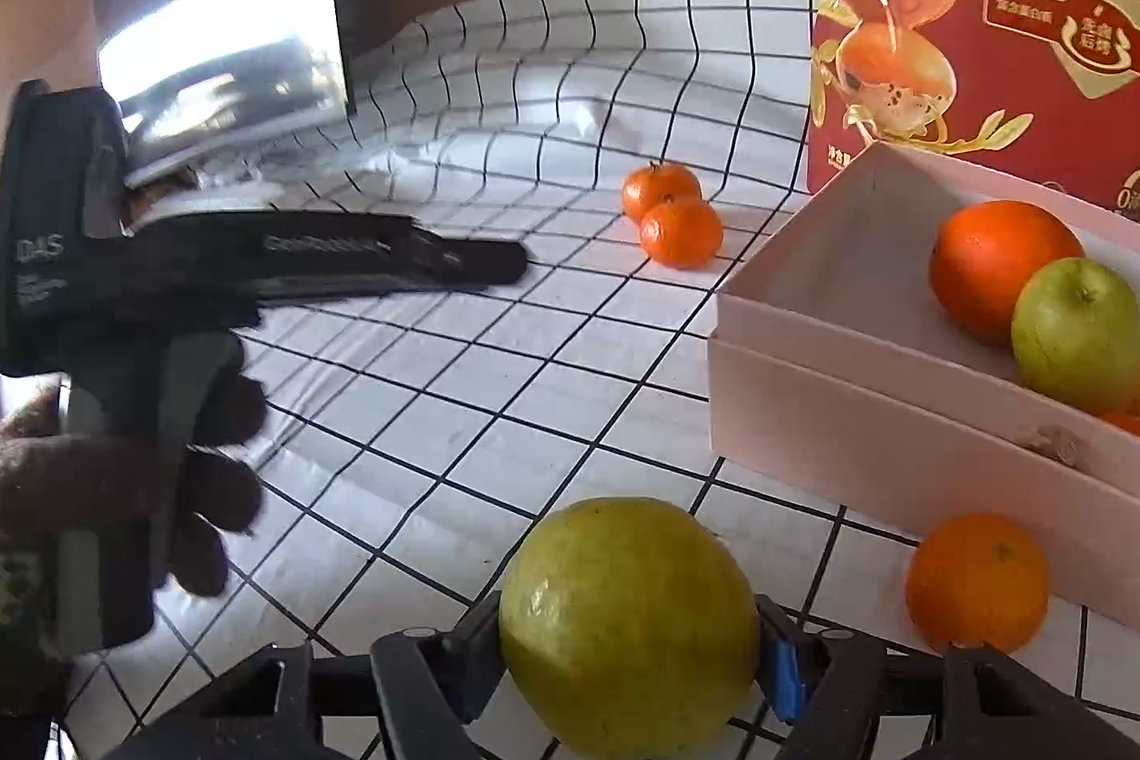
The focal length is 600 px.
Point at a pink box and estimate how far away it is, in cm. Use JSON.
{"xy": [845, 385], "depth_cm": 16.1}
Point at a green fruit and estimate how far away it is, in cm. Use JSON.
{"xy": [627, 612], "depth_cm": 9.9}
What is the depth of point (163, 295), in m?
0.10
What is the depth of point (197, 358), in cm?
12.8
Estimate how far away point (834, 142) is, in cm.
32.9
